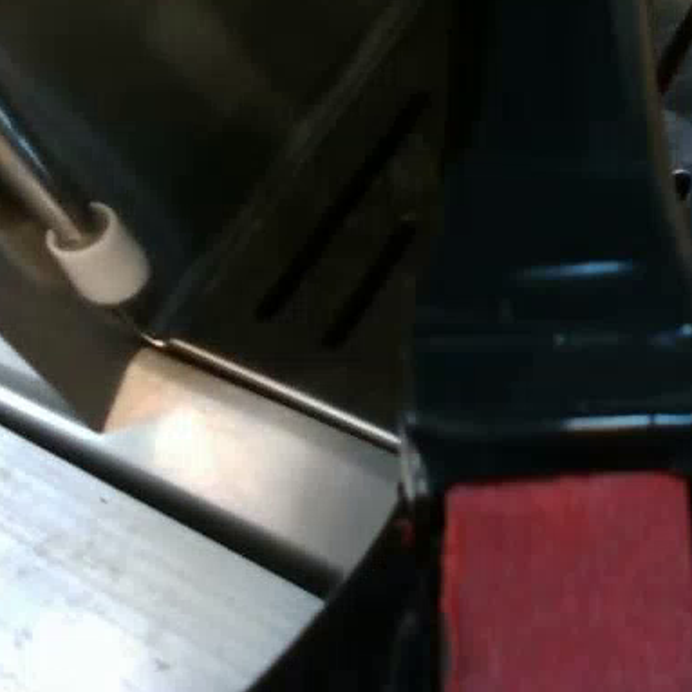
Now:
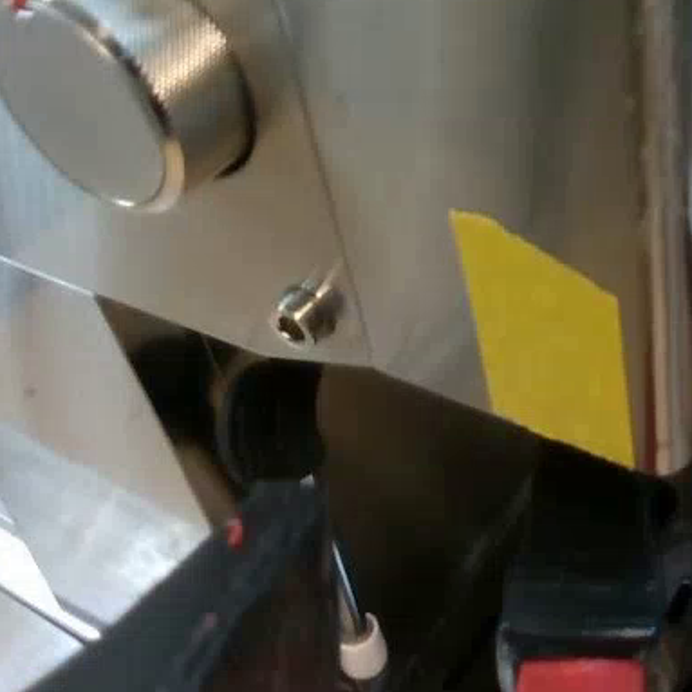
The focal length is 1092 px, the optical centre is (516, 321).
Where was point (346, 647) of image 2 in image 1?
[60, 252]
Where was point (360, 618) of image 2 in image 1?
[79, 209]
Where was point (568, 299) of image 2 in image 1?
out of view
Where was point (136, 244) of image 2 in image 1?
out of view
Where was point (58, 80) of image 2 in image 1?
out of view
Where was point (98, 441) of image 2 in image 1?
out of view
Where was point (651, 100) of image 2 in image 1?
out of view
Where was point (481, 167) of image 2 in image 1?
out of view
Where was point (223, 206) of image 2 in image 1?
out of view
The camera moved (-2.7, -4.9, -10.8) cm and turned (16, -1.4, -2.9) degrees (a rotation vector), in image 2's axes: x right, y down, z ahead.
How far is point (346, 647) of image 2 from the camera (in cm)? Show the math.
Same point in image 1: (60, 252)
Lens distortion: small
Corrected for the turn = (60, 252) rotated by (-16, 1.4, 2.9) degrees = (79, 537)
Shift in x = 79 - 346 = -267 px
Pixels from centre = 79 - 516 = -437 px
Depth = (focal length * move right - pixels from centre * move ahead) / shift = (1092 * (-2.7) - (-437) * (-10.8)) / (-267) = (-2948.4 - 4719.6) / (-267) = -7668 / (-267) = 28.7 cm
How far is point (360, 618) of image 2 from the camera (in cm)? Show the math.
Same point in image 1: (79, 209)
Lens distortion: small
Corrected for the turn = (79, 209) rotated by (-16, 1.4, 2.9) degrees = (105, 494)
Shift in x = 105 - 360 = -255 px
Pixels from centre = 105 - 516 = -411 px
Depth = (focal length * move right - pixels from centre * move ahead) / shift = (1092 * (-2.7) - (-411) * (-10.8)) / (-255) = (-2948.4 - 4438.8) / (-255) = -7387.2 / (-255) = 29.0 cm
